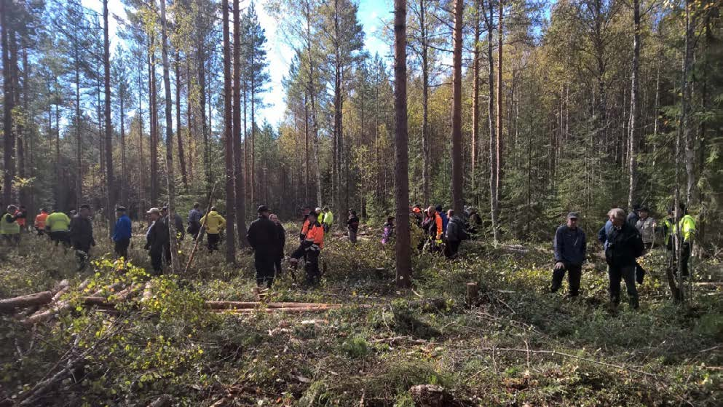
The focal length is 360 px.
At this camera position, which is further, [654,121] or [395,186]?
[654,121]

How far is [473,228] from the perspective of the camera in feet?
42.2

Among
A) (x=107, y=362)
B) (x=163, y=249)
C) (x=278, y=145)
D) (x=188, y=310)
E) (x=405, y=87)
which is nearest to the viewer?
(x=107, y=362)

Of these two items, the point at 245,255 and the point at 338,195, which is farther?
the point at 338,195

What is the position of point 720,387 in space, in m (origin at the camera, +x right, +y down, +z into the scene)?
(3.34, 1.72, 3.31)

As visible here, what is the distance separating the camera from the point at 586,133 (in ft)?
51.9

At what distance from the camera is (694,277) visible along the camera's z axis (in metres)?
6.98

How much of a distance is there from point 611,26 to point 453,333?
18232mm

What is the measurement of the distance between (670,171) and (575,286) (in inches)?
306

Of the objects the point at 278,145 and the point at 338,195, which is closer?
the point at 338,195

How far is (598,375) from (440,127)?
31.6 m

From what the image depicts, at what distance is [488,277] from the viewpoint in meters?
7.32

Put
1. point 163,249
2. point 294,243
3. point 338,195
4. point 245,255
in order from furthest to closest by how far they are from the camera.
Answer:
1. point 338,195
2. point 294,243
3. point 245,255
4. point 163,249

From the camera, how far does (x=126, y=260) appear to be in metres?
10.1

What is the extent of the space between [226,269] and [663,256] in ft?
33.6

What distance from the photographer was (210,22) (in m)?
20.5

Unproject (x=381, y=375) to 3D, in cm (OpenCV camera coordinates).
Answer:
(21, 179, 371)

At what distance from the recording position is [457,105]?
12.5 m

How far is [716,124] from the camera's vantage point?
10.3m

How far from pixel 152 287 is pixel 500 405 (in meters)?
5.21

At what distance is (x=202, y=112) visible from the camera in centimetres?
2042

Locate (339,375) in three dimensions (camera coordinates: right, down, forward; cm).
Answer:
(-24, 189, 392)

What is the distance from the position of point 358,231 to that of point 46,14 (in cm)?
1989
